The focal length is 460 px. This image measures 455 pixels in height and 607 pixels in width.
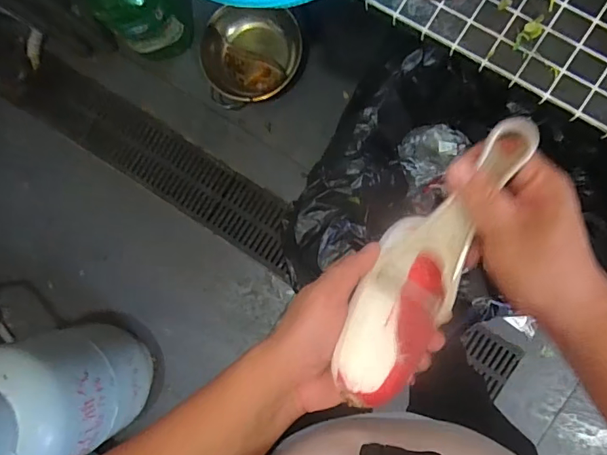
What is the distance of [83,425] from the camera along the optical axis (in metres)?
1.020

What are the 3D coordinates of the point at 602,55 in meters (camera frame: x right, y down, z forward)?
(0.403, -0.232, 0.619)

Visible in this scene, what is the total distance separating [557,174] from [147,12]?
1292 millimetres

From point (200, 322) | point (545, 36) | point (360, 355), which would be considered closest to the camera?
point (360, 355)

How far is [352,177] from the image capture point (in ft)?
2.735

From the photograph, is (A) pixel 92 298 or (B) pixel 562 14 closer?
(B) pixel 562 14

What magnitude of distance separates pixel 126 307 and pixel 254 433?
4.104 ft

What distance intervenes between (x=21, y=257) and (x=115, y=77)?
0.664 m

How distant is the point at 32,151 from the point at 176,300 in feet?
2.336

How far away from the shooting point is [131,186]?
59.96 inches

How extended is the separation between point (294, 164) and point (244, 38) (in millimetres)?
417

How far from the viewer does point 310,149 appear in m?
1.455

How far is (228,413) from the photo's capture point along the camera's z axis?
33.0 centimetres

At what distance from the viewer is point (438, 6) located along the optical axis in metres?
0.658

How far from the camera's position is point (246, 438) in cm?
32.8

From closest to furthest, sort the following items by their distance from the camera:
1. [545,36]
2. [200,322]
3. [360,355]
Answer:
1. [360,355]
2. [545,36]
3. [200,322]

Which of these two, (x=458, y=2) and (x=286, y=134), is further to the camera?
(x=286, y=134)

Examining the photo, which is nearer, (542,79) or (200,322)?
(542,79)

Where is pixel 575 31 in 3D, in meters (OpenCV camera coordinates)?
(0.374, -0.270, 0.632)

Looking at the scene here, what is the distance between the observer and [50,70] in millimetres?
1690

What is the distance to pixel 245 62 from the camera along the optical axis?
1464 mm

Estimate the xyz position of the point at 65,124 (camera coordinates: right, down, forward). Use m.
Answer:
(-0.843, -0.366, 1.678)

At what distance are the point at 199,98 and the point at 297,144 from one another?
1.098 feet
